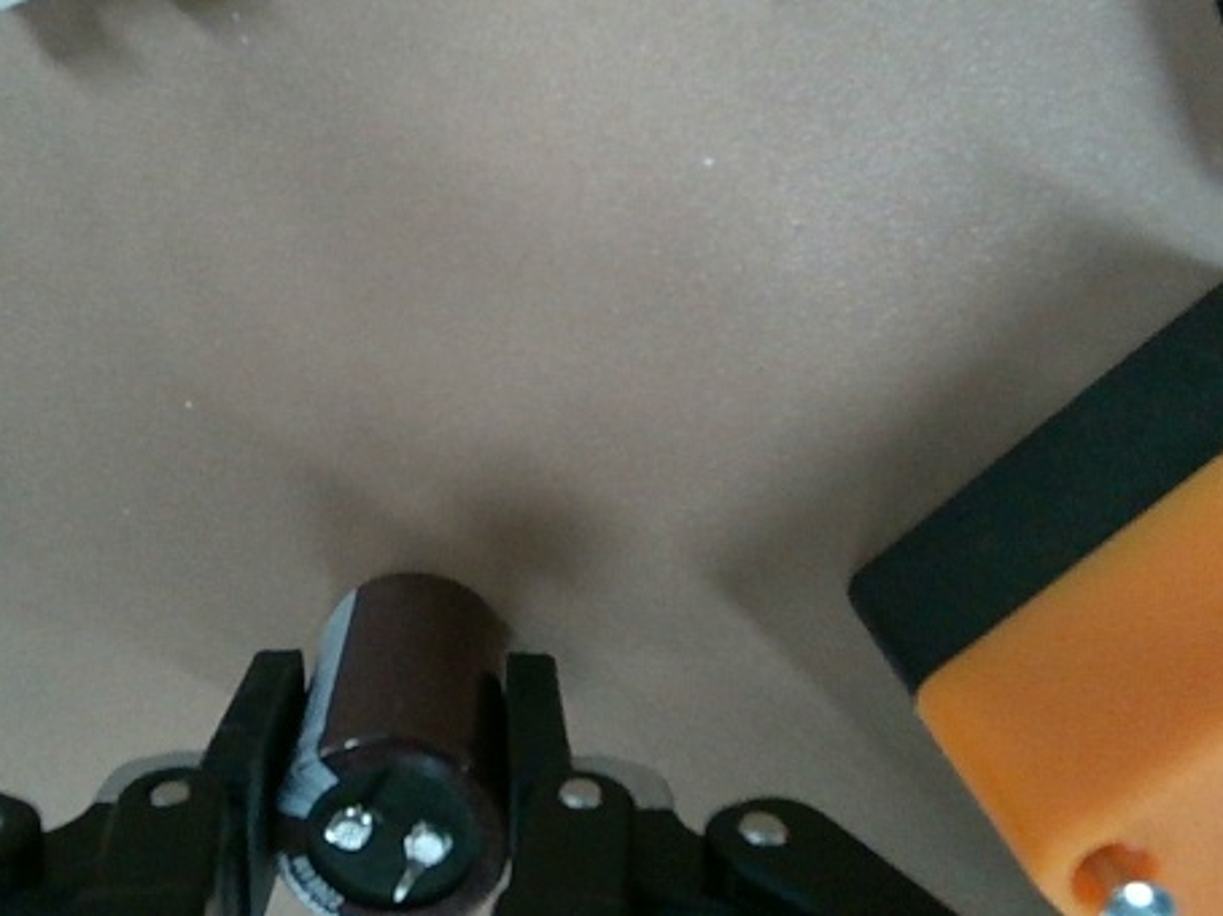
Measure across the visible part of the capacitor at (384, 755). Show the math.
Physical size ≈ 2.6 cm
Edge pixels: (294, 755), (505, 755)
Apparent size = 505 - 294 = 211 px
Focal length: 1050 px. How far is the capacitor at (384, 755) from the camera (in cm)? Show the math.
Depth = focal length × physical size / apparent size = 1050 × 2.6 / 211 = 12.9 cm
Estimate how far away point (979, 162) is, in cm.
14.7
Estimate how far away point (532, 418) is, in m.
0.159
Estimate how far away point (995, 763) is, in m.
0.121
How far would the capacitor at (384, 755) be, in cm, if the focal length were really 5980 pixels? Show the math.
Depth = focal length × physical size / apparent size = 5980 × 2.6 / 211 = 73.7 cm
